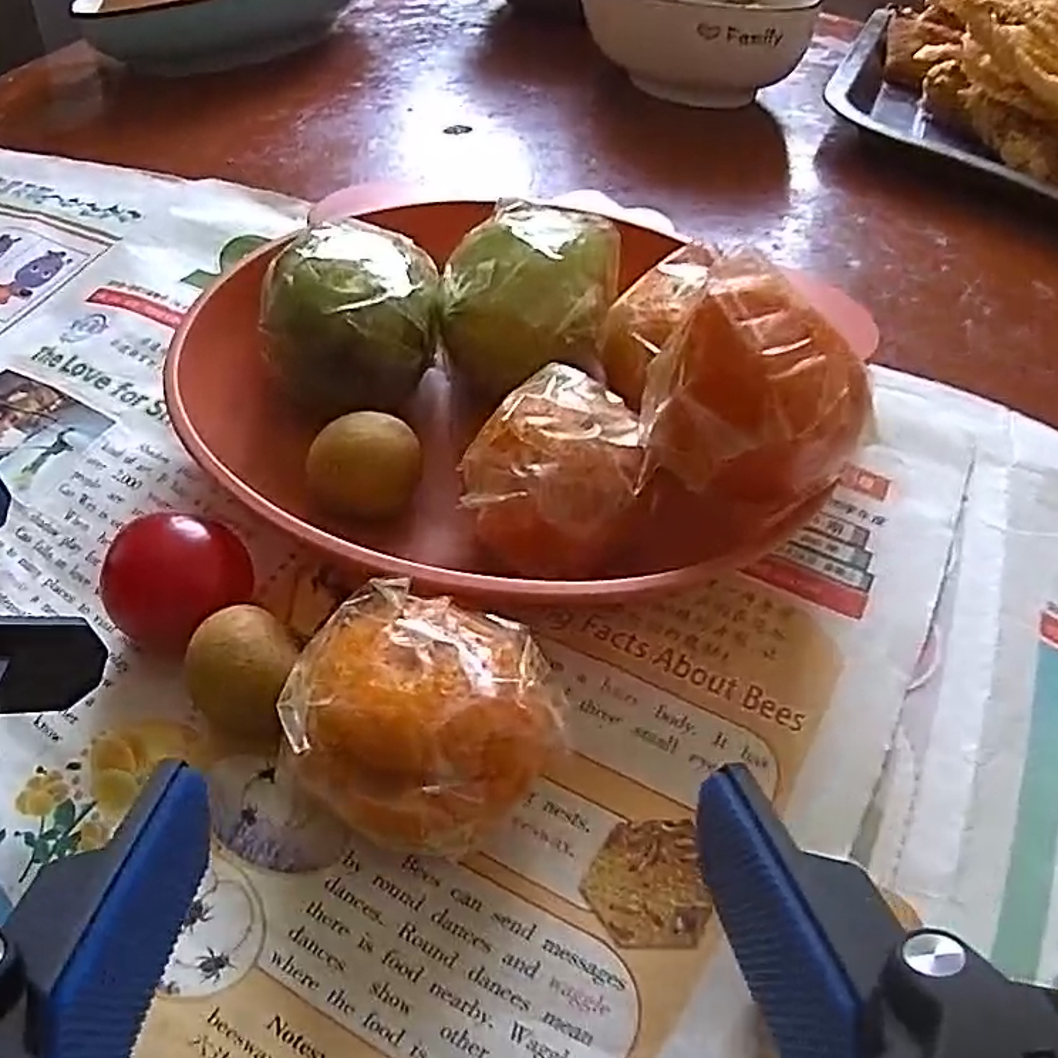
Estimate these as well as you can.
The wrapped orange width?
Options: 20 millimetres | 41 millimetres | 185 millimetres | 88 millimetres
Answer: 41 millimetres
